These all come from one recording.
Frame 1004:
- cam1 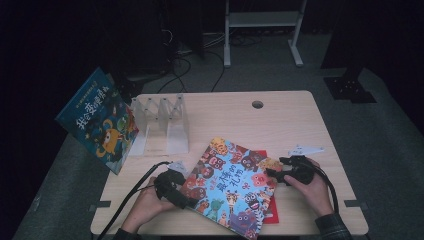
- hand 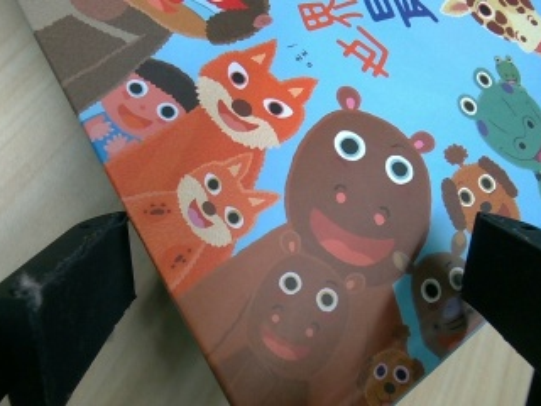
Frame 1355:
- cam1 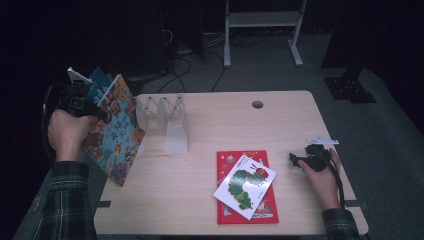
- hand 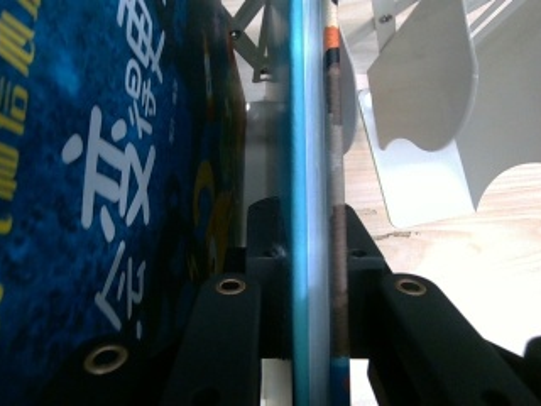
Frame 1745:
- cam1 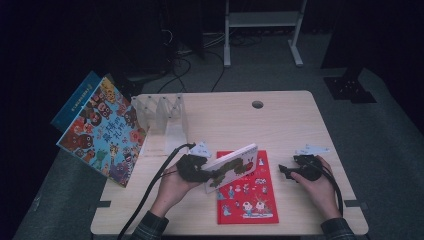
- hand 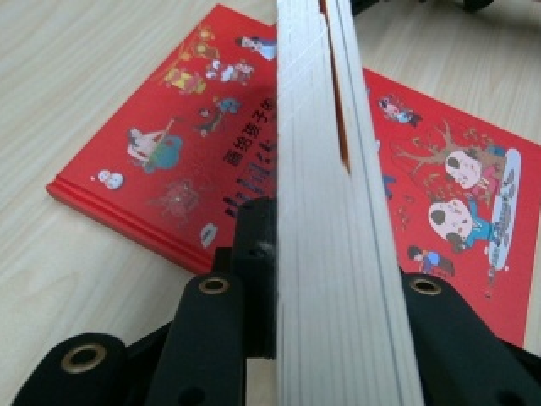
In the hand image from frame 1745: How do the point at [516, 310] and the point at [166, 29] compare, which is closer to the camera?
the point at [516, 310]

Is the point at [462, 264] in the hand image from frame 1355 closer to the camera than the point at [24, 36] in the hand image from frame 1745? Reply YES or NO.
NO

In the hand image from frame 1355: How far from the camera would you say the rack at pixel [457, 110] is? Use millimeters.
220 mm

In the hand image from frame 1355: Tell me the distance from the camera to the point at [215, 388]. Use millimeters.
49 mm

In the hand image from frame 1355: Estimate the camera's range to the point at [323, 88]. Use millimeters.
75 mm

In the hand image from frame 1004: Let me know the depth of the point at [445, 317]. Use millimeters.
92 mm

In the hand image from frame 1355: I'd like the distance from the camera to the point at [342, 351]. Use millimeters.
68 mm

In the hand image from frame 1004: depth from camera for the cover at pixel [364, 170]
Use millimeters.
94 mm

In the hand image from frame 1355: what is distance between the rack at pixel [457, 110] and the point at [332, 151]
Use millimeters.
183 mm

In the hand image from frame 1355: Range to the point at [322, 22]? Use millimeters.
77 mm

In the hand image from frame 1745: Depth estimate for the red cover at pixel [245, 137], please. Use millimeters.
210 mm

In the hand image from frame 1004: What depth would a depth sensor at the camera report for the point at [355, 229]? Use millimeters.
89 mm

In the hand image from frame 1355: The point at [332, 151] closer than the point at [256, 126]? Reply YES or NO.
YES

